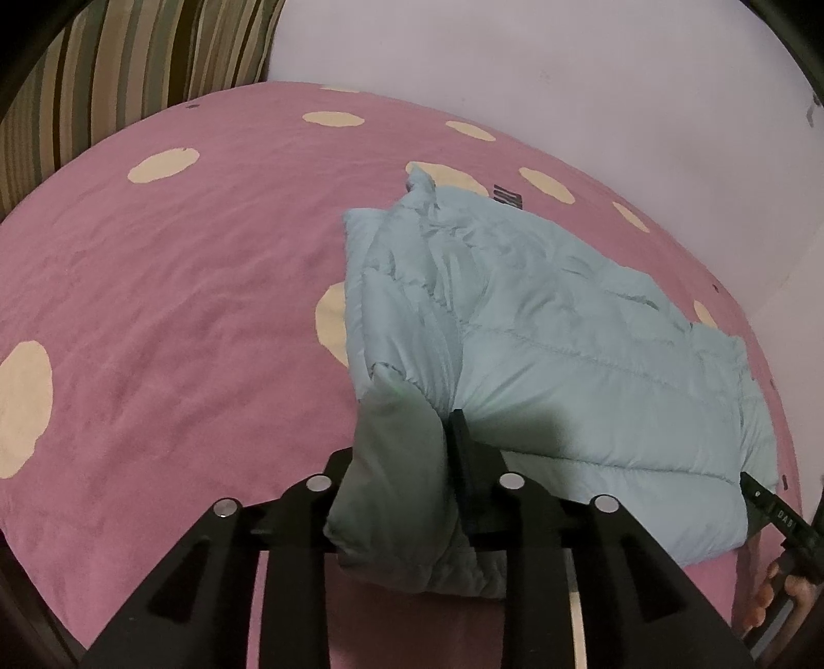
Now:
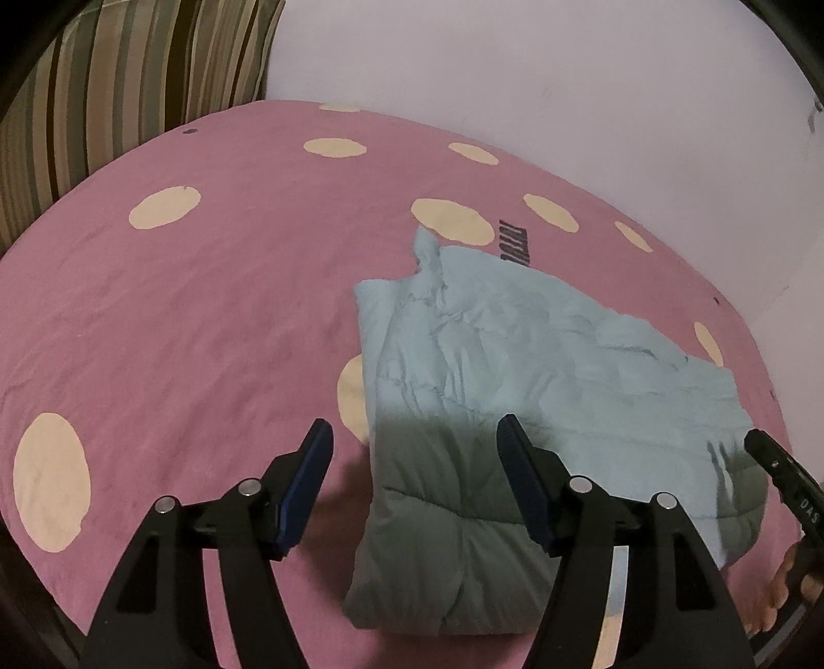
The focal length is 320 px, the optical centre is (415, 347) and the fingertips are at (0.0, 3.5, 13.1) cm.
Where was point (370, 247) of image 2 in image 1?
[360, 194]
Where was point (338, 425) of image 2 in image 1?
[313, 344]
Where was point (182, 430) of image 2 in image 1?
[143, 349]
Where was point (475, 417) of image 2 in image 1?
[462, 327]
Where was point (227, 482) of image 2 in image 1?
[183, 402]
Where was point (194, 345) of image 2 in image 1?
[169, 273]
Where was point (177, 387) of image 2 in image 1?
[146, 310]
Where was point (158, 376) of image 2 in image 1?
[130, 303]
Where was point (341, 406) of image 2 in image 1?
[319, 326]
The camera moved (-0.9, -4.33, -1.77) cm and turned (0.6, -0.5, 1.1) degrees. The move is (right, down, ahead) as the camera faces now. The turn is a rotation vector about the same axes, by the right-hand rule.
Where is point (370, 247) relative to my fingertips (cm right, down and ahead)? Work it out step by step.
Match in image 1: (360, 194)
Lens distortion: too large to triangulate
Estimated depth ≈ 28.9 cm
Right of the camera ≈ -4.3 cm
Down from the camera ≈ -9.4 cm
From the fingertips = (right, down, depth) - fingertips = (-4.3, -9.4, 28.9) - (0.0, 3.5, 13.1) = (-4.3, -12.9, 15.8) cm
Between the fingers? no
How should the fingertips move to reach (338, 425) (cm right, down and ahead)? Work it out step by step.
Match in image 1: (313, 344)
Lens distortion: small
Without the rotation = (313, 344) rotated by (-0.6, 0.5, -1.1) degrees = (316, 349)
Disparity in y = 349 - 425 = -76 px
Pixels from centre = 349 - 347 = 2 px
Depth = (focal length × move down - pixels from centre × move ahead) / disparity = (320 × (-4.33) - 2 × (-1.77)) / (-76) = (-1385.6 - (-3.54)) / (-76) = -1382.06 / (-76) = 18.2 cm
Right of the camera ≈ -4.6 cm
Down from the camera ≈ 4.6 cm
From the fingertips = (right, down, depth) - fingertips = (-4.6, 4.6, 18.2) - (0.0, 3.5, 13.1) = (-4.6, 1.1, 5.1) cm
Between the fingers? no
